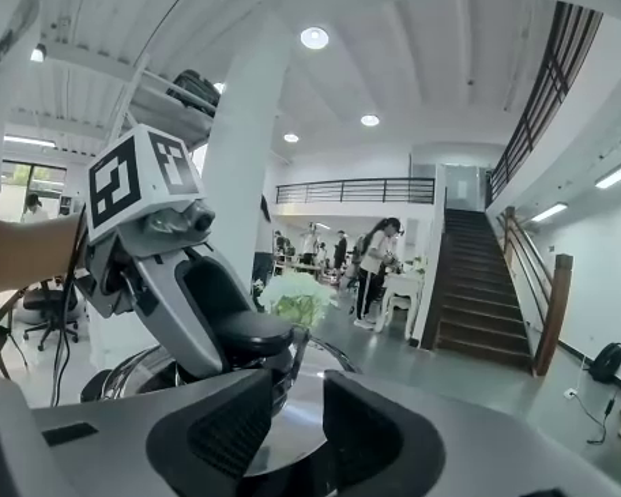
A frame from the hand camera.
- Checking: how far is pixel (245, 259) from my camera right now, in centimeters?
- Roughly 101.9 centimeters.
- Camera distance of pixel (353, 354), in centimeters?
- The depth is 189.5 centimeters.
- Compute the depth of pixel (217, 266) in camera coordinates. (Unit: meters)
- Estimated at 0.187 meters.
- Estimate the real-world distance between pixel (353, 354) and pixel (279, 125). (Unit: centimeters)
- Just about 788.7 centimeters.
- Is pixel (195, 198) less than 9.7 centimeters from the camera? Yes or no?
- No.
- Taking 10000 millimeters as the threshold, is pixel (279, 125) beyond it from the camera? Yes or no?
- No.
